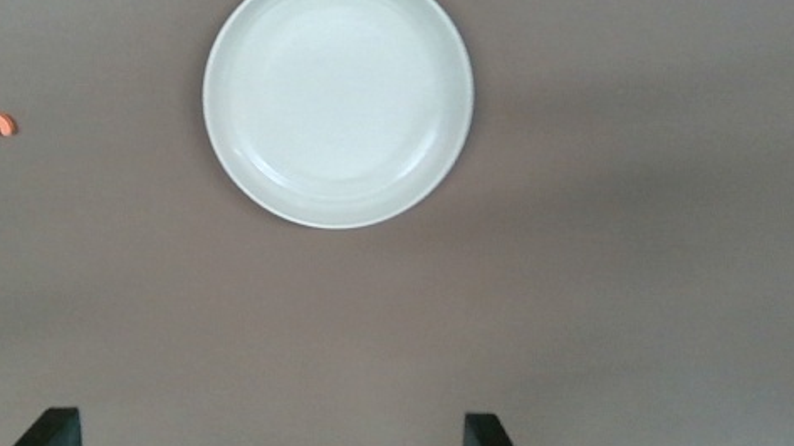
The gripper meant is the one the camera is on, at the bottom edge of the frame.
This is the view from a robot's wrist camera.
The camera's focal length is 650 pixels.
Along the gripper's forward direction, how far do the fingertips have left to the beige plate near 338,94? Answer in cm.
34.7 centimetres
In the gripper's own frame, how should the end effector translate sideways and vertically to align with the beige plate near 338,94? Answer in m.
right: 0.027 metres, up: 0.094 metres
